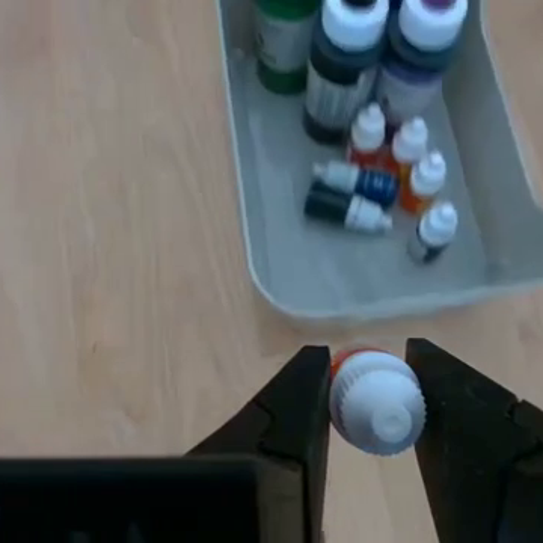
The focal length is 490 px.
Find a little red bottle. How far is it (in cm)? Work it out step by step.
Position in the image: (377, 406)
Edges: (377, 350), (377, 454)
Span in the image = 454 - 350 = 104 px
Real span ≈ 1.9 cm
Distance from the camera = focal length * real span / span in the image = 490 * 1.9 / 104 = 9.0 cm
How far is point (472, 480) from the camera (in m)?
0.069
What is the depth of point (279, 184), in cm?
28.3
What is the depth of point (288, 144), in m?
0.291
